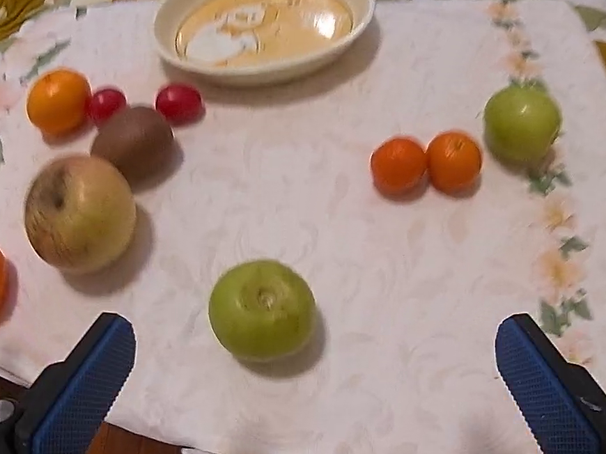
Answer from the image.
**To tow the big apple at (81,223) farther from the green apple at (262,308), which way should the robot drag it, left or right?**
Left.

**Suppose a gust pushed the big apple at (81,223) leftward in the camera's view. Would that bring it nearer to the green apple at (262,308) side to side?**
No.

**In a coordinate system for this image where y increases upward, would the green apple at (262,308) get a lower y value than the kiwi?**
Yes.

